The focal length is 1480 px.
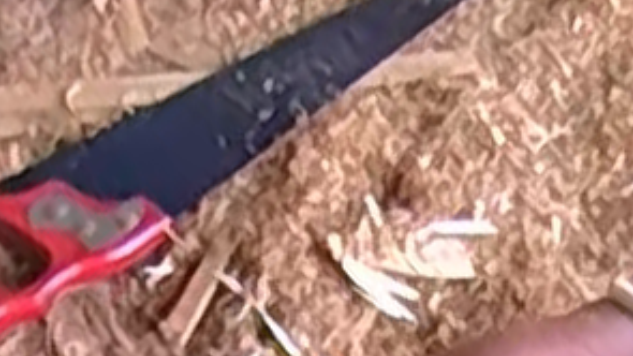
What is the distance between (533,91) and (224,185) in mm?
194

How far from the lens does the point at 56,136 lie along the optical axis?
2.828ft

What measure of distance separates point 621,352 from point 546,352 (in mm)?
16

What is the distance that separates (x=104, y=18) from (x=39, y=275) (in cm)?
19.3

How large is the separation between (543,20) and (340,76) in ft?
0.438

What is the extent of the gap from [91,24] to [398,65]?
18.9 centimetres

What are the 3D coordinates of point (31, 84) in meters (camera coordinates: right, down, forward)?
(-0.169, -0.055, 0.881)

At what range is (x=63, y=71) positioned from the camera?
2.908ft

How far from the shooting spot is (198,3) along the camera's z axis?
925mm

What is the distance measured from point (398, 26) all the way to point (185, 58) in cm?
13.1

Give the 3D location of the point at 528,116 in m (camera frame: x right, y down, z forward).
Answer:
(0.124, -0.036, 0.868)

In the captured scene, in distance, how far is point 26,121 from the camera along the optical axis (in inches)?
34.09

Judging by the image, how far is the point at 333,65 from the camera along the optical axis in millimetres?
888

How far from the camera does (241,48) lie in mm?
906

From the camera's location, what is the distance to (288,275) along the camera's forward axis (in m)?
0.787

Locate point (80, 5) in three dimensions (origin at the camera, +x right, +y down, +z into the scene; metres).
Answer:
(-0.146, -0.107, 0.921)

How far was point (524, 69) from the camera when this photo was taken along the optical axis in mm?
890

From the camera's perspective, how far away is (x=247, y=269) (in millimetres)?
791
